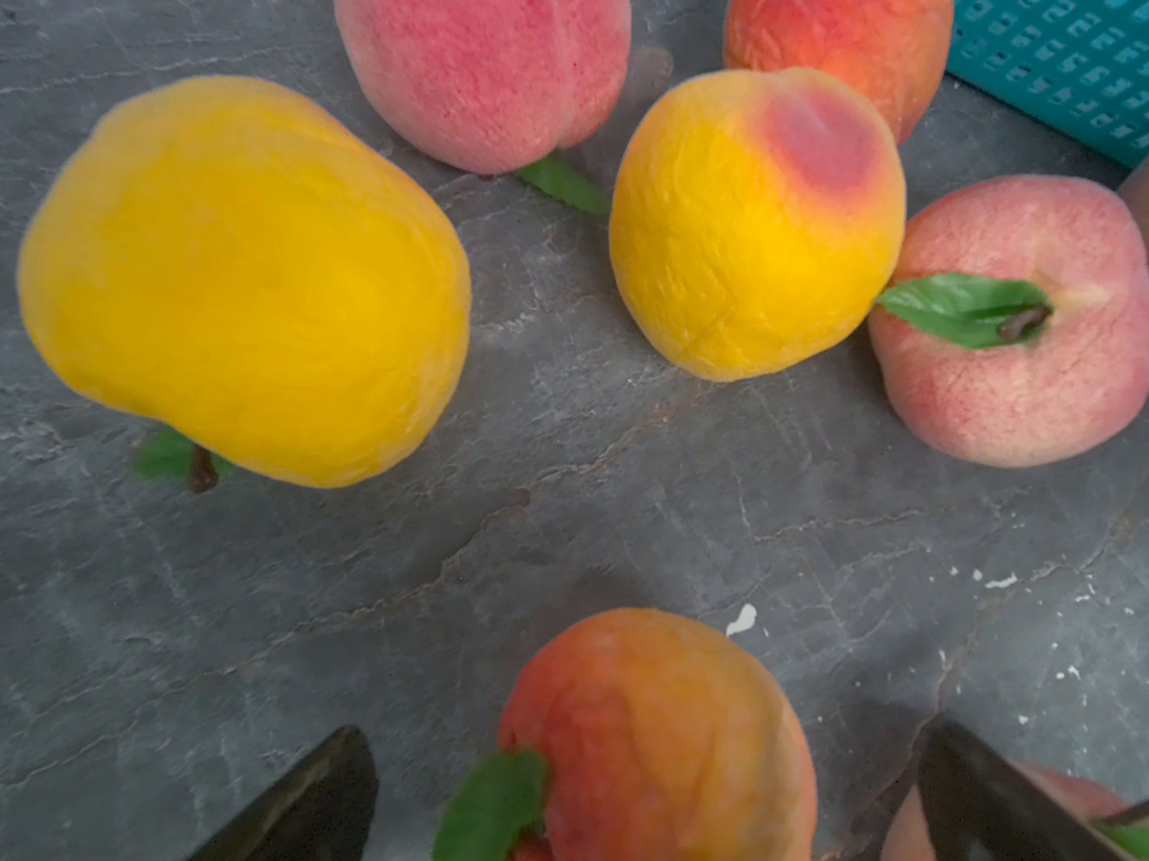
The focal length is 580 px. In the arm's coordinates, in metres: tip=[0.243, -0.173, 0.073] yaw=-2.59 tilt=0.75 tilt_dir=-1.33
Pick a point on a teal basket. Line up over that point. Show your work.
Teal basket: at (1133, 15)
Where the gripper would land: (632, 736)
Error right in the image ≈ 0.175 m
Error up in the image ≈ 0.196 m
Image right, in the arm's axes = (cos(yaw), sin(yaw)) = (cos(-2.59), sin(-2.59)) = (-0.852, -0.524)
Image up, in the arm's axes = (-sin(yaw), cos(yaw)) = (0.524, -0.852)
Move = error right × image right + error up × image up = 0.175 × (-0.852, -0.524) + 0.196 × (0.524, -0.852) = (-0.046, -0.259) m
Target = tip + move = (0.243, -0.173) + (-0.046, -0.259) = (0.197, -0.432) m
Distance to move = √((-0.046)² + (-0.259)²) = 0.263 m
Lined up before moving (within 0.02 m)? 0.263 ≥ 0.02, so no
